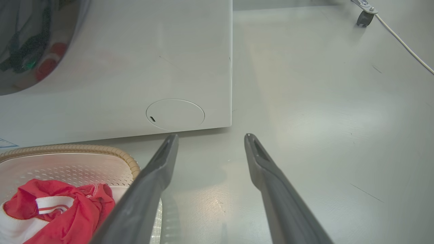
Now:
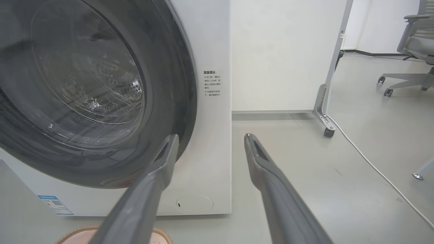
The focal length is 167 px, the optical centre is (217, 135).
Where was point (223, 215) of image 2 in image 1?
[219, 130]
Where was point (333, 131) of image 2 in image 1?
[372, 16]
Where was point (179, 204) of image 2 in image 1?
[152, 118]
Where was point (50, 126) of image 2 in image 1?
out of view
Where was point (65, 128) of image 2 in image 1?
out of view
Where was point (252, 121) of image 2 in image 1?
[256, 10]
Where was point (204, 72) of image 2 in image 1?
out of view
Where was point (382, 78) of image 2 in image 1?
out of view
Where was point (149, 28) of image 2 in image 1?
out of view
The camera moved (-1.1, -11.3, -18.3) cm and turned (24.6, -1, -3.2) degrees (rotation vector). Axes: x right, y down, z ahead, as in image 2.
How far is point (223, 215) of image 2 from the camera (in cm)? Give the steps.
Same point in image 1: (219, 130)
Lens distortion: small
Without the rotation = (219, 130) rotated by (-24.6, 1, 3.2) degrees = (220, 206)
Parallax in y = 206 − 215 = -9 px, too small to triangulate
Depth ≈ 58.7 cm
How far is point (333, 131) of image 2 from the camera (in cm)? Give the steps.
Same point in image 1: (372, 16)
Lens distortion: too large to triangulate
Depth ≈ 89.8 cm
